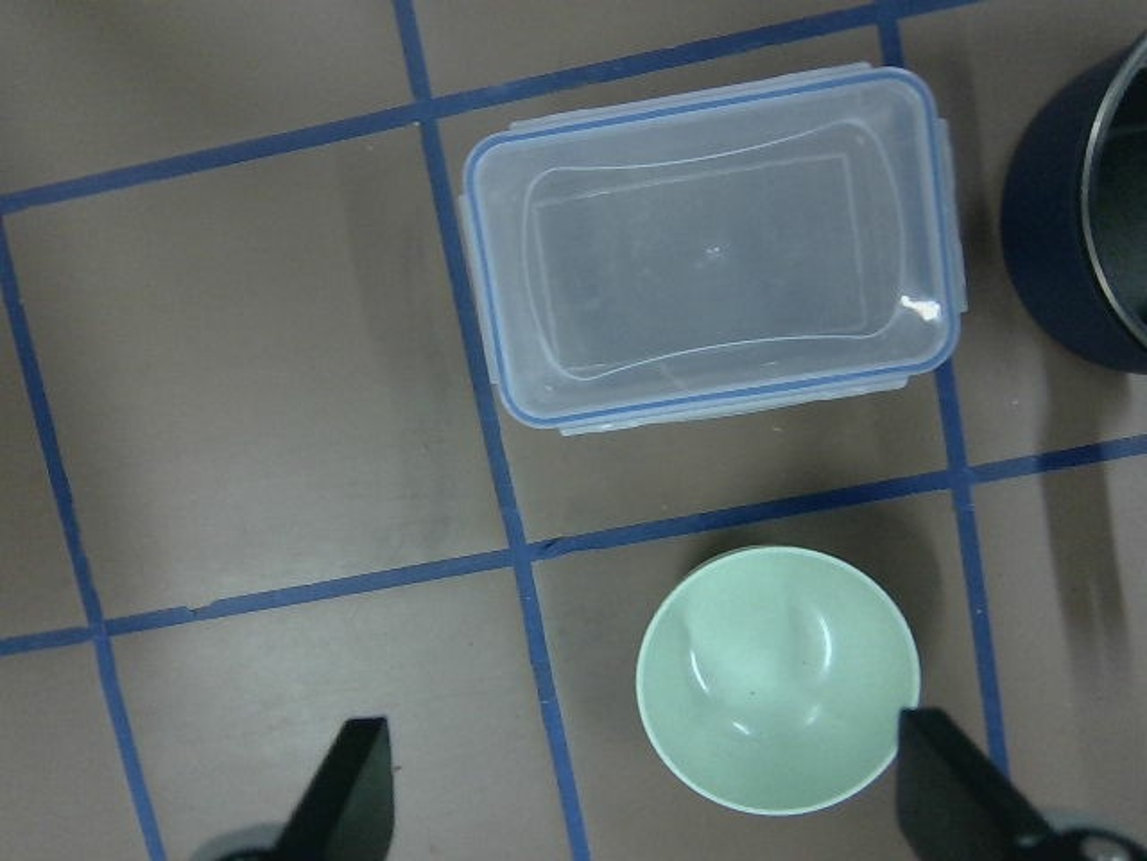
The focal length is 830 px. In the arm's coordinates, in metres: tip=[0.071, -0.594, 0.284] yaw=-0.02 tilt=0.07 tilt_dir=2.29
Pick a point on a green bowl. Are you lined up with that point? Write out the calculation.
Green bowl: at (778, 664)
Where the gripper would land: (628, 506)
Gap right in the image ~ 0.079 m
Gap up in the image ~ -0.089 m
Image right, in the arm's axes = (cos(yaw), sin(yaw)) = (cos(-0.02), sin(-0.02)) = (1.000, -0.020)
Image up, in the arm's axes = (-sin(yaw), cos(yaw)) = (0.020, 1.000)
Move = gap right * image right + gap up * image up = 0.079 * (1.000, -0.020) + (-0.089) * (0.020, 1.000) = (0.077, -0.091) m
Target = tip + move = (0.071, -0.594) + (0.077, -0.091) = (0.148, -0.685) m
Distance to move = sqrt(0.077**2 + (-0.091)**2) = 0.119 m
Lined up (within 0.02 m)? 0.119 >= 0.02, so no
